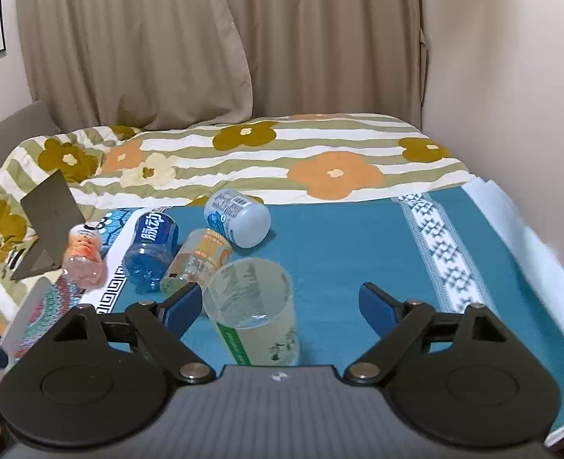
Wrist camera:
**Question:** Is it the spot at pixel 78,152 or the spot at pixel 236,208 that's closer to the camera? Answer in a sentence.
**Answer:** Measured from the camera, the closer of the spot at pixel 78,152 and the spot at pixel 236,208 is the spot at pixel 236,208.

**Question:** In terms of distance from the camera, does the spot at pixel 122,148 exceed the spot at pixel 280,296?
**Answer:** yes

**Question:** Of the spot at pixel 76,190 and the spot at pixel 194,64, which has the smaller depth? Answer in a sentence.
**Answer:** For the spot at pixel 76,190 versus the spot at pixel 194,64, closer to the camera is the spot at pixel 76,190.

